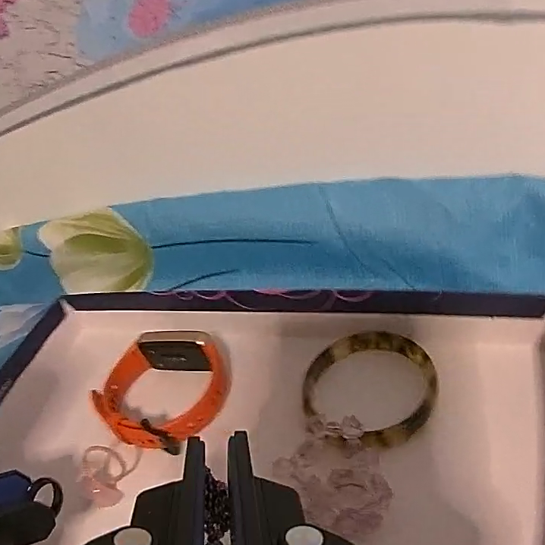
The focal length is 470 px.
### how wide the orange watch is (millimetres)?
roughly 67 mm

